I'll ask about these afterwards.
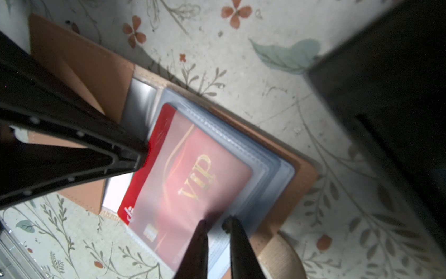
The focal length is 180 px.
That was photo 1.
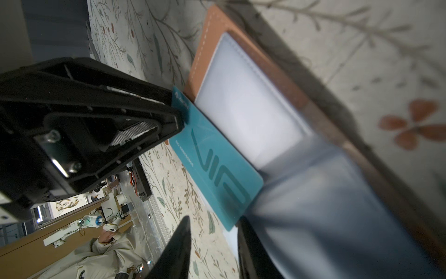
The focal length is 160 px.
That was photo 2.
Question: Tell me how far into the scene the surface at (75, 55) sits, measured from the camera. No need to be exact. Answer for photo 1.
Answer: 10 centimeters

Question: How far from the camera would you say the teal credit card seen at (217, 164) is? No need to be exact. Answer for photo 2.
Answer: 10 centimeters

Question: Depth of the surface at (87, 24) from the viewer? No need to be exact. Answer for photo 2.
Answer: 37 centimeters

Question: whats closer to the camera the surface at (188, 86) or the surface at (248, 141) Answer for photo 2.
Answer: the surface at (248, 141)

